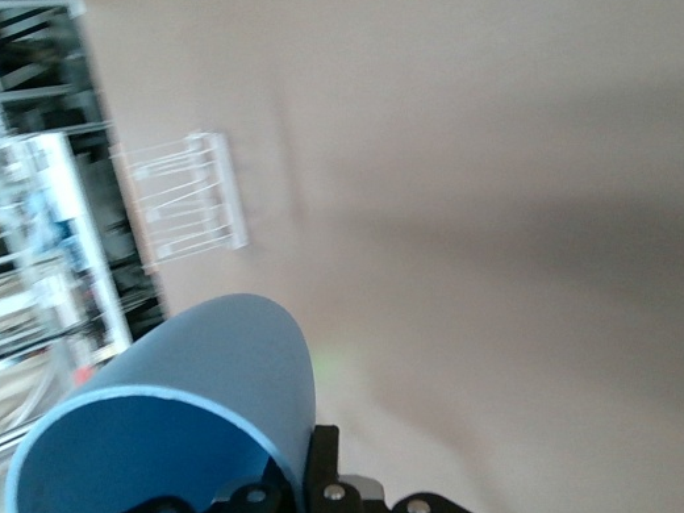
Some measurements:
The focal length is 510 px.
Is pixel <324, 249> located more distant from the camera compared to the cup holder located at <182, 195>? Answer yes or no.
no

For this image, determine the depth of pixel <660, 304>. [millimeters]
about 434 mm

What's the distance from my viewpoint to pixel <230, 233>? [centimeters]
about 108.8 cm

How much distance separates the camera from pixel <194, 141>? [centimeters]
about 106.9 cm

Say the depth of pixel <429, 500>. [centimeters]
about 10.7 cm

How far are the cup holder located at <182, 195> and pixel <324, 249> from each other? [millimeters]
about 481 mm

